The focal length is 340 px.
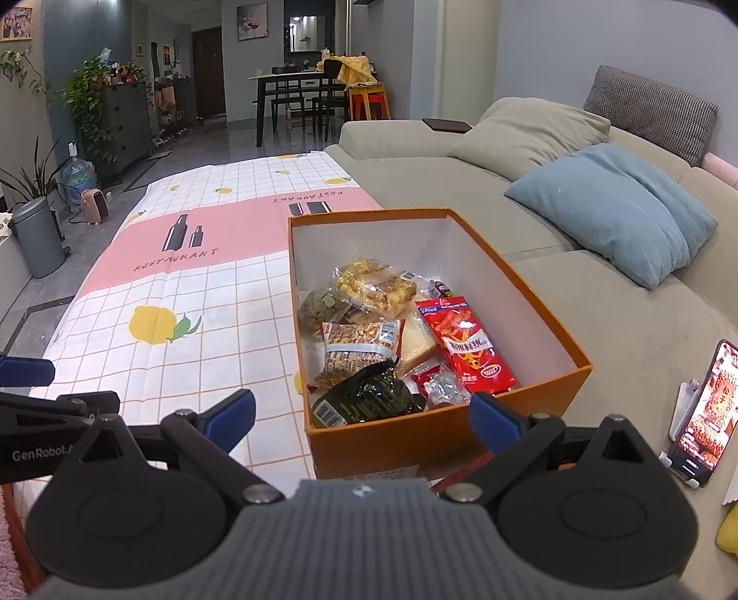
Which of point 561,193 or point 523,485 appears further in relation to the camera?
point 561,193

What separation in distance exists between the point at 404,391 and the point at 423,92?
2703 millimetres

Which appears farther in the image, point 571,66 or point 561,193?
point 571,66

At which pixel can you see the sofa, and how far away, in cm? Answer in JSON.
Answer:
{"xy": [461, 185], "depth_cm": 83.2}

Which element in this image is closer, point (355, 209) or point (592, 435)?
point (592, 435)

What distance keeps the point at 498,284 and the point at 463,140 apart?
2.942 ft

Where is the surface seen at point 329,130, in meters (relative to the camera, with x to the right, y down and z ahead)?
(-0.371, -1.975, 3.398)

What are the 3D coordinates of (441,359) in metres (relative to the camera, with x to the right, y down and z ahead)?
(0.083, 0.051, 0.359)

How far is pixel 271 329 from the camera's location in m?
0.41

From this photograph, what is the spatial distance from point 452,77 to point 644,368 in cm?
275.4

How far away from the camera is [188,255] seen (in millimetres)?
557

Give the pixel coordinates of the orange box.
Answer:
(544, 305)

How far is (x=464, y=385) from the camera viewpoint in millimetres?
307

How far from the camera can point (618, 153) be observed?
25.44 inches

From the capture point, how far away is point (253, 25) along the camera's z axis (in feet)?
11.18

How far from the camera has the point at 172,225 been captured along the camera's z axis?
663 mm

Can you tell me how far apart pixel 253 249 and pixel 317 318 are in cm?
25.7

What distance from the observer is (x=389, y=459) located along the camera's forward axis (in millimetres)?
223

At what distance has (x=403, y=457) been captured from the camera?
0.735 ft
